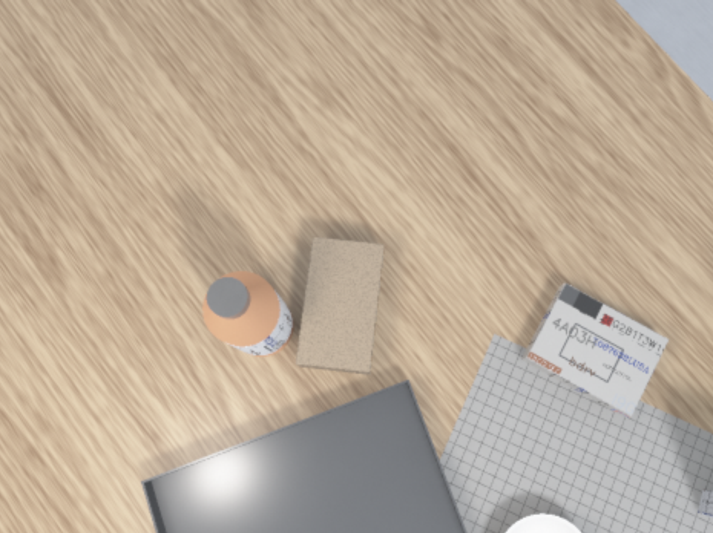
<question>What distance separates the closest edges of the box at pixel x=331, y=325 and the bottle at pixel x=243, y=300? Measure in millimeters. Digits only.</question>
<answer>11</answer>
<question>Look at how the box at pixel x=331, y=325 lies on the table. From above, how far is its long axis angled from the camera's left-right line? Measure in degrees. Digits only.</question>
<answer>83</answer>
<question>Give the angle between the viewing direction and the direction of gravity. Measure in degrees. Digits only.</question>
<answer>13</answer>
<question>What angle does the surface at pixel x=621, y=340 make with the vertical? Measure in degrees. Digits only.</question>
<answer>90</answer>
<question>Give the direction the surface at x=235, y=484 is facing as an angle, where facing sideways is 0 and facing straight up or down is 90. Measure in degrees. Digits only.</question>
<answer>90</answer>
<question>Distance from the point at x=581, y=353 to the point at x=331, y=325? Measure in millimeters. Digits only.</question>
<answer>234</answer>
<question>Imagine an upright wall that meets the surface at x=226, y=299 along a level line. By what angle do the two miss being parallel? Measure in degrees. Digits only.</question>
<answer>90</answer>
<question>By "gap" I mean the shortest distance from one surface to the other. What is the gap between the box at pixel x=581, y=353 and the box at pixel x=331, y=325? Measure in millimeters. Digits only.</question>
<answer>143</answer>
